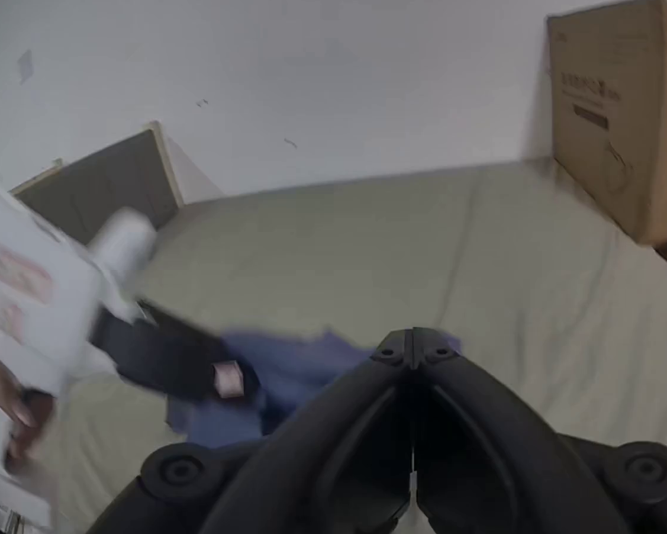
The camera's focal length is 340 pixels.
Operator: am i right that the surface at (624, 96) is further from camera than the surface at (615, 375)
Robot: yes
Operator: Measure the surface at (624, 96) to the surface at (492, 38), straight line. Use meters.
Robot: 0.536
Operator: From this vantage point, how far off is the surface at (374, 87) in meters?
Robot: 0.982
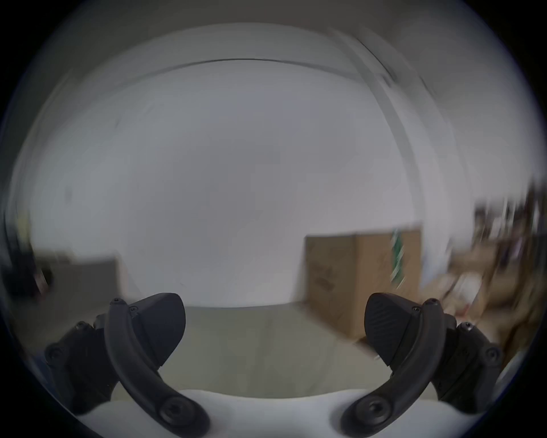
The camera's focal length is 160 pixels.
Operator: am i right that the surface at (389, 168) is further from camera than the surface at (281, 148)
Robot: yes
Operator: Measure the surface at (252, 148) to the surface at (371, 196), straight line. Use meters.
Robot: 1.184
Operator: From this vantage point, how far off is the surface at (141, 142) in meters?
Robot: 1.046
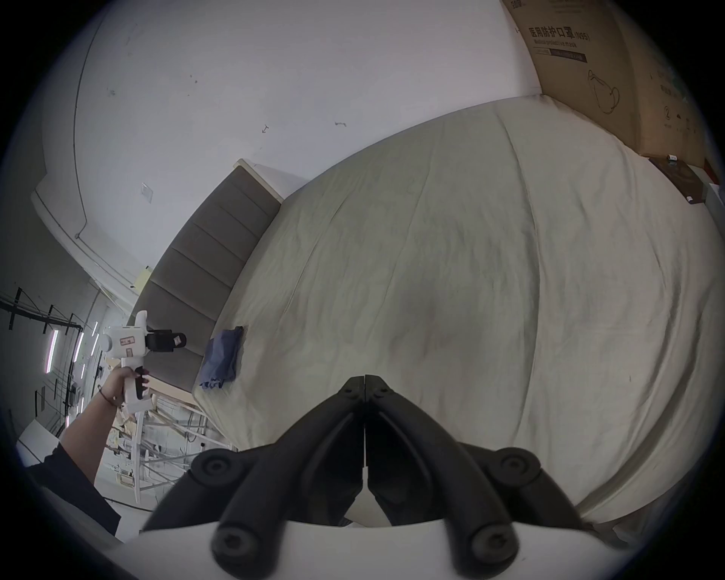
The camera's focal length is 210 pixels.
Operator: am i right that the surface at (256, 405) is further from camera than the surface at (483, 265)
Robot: yes
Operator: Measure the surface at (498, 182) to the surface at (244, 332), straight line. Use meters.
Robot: 0.733
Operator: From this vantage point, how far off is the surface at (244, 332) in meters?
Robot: 0.563
